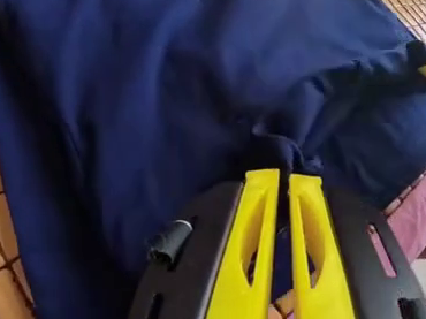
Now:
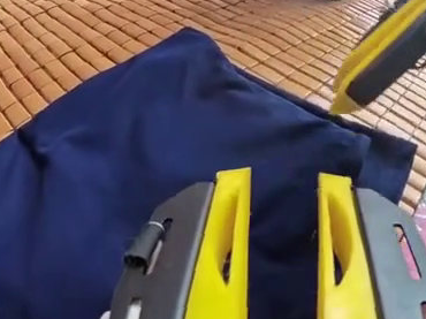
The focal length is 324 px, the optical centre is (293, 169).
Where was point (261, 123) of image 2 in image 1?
[385, 33]
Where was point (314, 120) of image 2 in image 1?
[418, 47]
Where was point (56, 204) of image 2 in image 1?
[235, 18]
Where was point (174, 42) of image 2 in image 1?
out of view
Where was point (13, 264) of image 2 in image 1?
[193, 46]
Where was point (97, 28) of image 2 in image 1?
out of view
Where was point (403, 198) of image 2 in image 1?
out of view
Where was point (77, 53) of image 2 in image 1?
out of view
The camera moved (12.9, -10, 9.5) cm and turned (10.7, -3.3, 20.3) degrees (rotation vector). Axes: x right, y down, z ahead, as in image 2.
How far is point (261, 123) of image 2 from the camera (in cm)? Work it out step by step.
Same point in image 1: (385, 33)
Lens distortion: too large to triangulate
Depth by eye ≈ 36.0 cm
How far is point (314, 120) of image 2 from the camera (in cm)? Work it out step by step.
Same point in image 1: (418, 47)
Lens distortion: too large to triangulate
Depth by eye ≈ 37.5 cm
